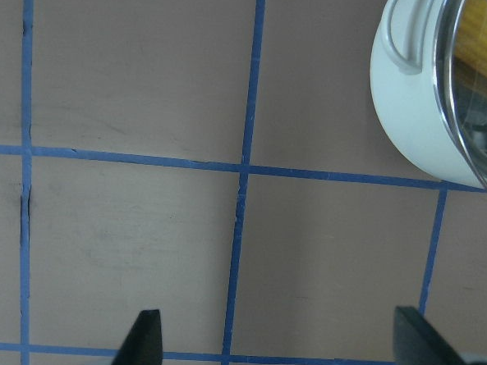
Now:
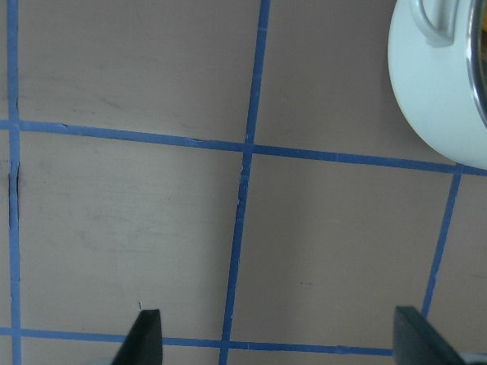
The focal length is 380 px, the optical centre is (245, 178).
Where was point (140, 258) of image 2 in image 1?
[144, 275]
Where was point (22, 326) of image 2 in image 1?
[31, 342]
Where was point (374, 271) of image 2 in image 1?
[368, 284]
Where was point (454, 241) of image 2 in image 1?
[444, 254]
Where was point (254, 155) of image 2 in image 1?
[250, 175]
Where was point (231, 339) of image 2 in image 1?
[231, 352]
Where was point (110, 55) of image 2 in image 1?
[116, 85]
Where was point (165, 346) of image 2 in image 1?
[166, 358]
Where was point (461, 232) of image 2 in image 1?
[450, 245]
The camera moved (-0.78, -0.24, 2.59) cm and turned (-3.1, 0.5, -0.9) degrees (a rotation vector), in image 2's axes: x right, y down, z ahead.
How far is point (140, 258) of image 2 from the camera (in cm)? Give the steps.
Match in image 1: (144, 275)
Lens distortion: small
With the camera's turn undone = (144, 275) rotated by (3.1, -0.5, 0.9) degrees = (140, 252)
Shift in y = 252 - 258 = -6 px, too small to triangulate
Depth: about 42.4 cm
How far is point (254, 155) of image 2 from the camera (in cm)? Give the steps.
Match in image 1: (250, 175)
Lens distortion: small
With the camera's turn undone = (250, 175) rotated by (3.1, -0.5, 0.9) degrees = (247, 154)
Shift in x = 247 - 254 = -7 px, too small to triangulate
Depth: about 40.8 cm
